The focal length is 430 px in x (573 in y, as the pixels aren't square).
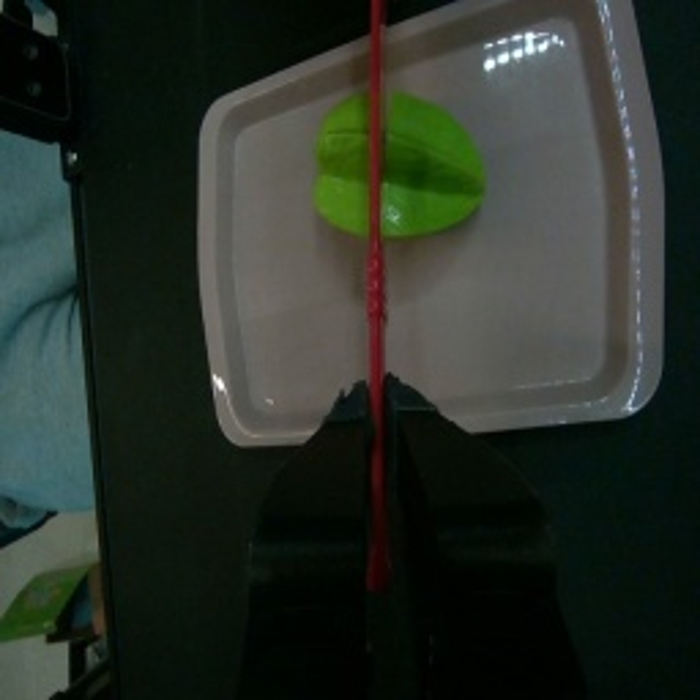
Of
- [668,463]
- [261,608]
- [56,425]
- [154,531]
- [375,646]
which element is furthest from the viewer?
[56,425]

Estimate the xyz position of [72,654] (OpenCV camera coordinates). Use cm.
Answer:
(-66.9, 55.1, 101.7)

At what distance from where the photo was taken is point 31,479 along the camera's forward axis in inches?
20.02

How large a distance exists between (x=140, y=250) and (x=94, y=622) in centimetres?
91.9

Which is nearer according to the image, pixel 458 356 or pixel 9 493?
pixel 458 356

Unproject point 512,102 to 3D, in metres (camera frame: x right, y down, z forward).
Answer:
(0.076, -0.088, 0.203)

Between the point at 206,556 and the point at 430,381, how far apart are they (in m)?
0.16

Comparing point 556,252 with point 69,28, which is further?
point 69,28

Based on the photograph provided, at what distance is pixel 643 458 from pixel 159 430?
264 millimetres

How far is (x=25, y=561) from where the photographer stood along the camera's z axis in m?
1.12

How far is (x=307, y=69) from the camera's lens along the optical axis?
231 millimetres

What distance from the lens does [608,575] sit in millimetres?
187

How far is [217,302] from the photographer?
9.78 inches

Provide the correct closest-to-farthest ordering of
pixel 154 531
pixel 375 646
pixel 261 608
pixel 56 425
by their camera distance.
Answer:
pixel 261 608
pixel 375 646
pixel 154 531
pixel 56 425

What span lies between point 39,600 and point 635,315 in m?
1.25

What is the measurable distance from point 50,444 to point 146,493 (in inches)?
11.84

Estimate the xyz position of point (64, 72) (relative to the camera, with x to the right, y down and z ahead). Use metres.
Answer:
(-0.203, -0.145, 0.299)

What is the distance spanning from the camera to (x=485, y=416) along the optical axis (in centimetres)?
19.6

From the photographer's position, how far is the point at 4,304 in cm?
50.5

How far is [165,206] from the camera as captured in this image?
0.28 meters

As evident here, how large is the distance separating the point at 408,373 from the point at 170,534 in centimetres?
17.0

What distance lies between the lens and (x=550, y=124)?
0.645ft
